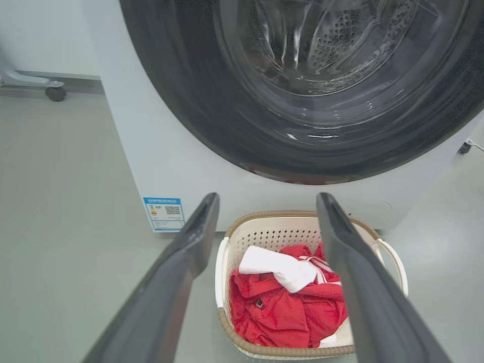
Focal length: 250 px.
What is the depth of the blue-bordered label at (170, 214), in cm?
55.7
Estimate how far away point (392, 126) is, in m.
0.397
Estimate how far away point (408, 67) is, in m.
0.362
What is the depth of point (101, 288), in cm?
49.6
